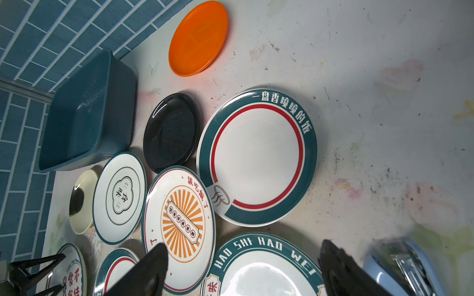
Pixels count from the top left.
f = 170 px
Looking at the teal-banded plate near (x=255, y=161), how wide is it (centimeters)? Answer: 17 cm
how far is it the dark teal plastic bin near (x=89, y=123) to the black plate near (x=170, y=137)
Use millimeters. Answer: That's roughly 392 mm.
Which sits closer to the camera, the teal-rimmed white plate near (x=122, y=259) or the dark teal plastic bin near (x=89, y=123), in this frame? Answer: The teal-rimmed white plate, it seems.
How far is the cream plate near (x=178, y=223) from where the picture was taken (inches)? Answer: Around 11 in.
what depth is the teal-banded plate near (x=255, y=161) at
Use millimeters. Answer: It's roughly 241 mm from the lens.
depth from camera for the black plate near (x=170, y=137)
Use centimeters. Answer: About 33 cm.
